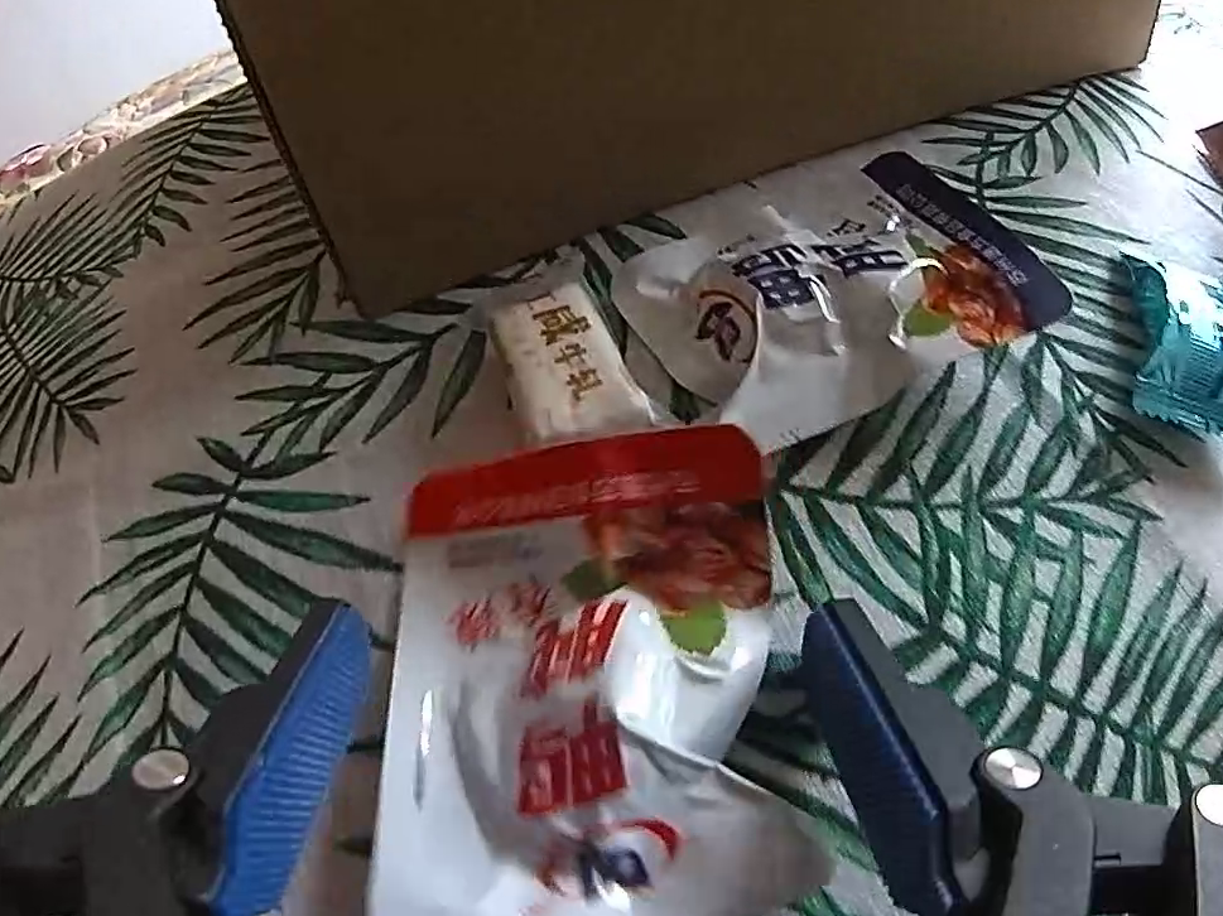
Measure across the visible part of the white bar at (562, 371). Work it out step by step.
Physical size ≈ 2.2 cm
Opposite edges: (509, 393), (618, 349)
Size in pixels = √((618 − 509)² + (393 − 349)²) = 118 px
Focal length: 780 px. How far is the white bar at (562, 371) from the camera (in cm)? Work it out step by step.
Distance = focal length × physical size / size in pixels = 780 × 2.2 / 118 = 14.5 cm
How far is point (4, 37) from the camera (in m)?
1.283
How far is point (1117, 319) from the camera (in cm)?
15.2
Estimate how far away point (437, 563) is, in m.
0.131
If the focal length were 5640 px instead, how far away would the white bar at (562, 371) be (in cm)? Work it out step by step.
Distance = focal length × physical size / size in pixels = 5640 × 2.2 / 118 = 105.2 cm
